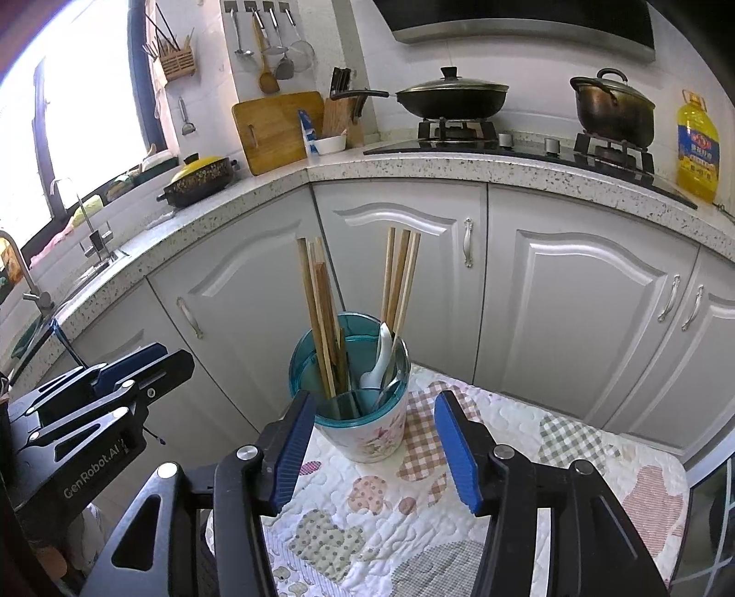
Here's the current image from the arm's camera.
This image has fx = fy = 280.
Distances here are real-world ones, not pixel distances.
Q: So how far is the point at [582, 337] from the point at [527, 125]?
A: 73.1 cm
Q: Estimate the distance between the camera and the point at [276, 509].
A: 6.2 cm
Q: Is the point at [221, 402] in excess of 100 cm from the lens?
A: No
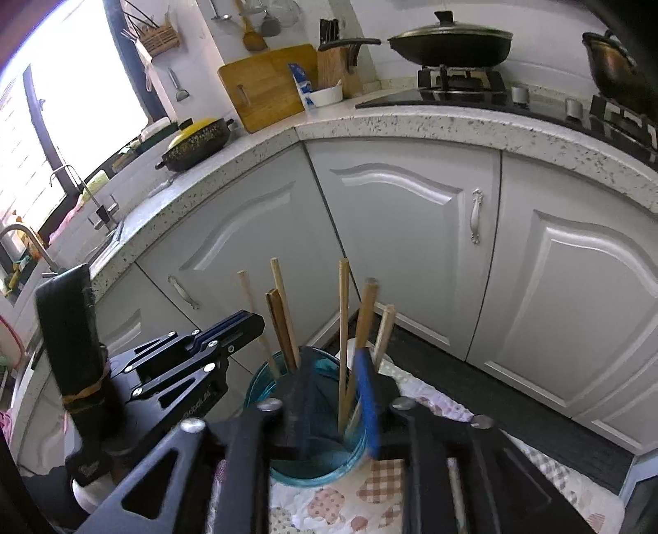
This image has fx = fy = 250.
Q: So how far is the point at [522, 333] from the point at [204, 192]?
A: 73.5 cm
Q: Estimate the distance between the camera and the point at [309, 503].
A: 23.1 cm
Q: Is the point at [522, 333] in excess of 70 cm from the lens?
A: No
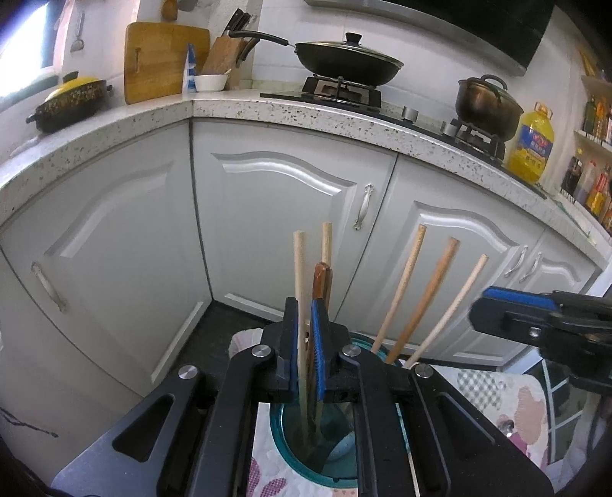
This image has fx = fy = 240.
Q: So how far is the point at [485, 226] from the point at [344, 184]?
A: 33.6 cm
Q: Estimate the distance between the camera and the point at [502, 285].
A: 47.5 cm
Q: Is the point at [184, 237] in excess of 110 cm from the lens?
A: No
